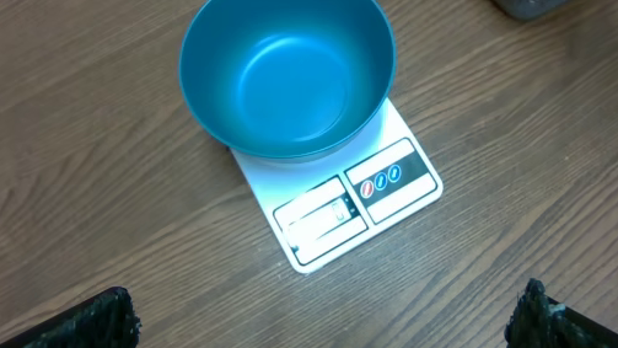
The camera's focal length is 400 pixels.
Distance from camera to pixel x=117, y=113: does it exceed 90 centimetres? Nope
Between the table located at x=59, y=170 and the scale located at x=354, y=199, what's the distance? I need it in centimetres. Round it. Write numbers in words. Twenty-nine centimetres
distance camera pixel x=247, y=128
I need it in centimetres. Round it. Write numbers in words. Thirty-six centimetres
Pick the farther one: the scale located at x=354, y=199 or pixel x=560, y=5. Pixel x=560, y=5
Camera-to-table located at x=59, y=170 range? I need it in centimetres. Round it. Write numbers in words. Forty-one centimetres
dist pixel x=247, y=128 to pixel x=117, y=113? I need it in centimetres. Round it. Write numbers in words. Sixteen centimetres
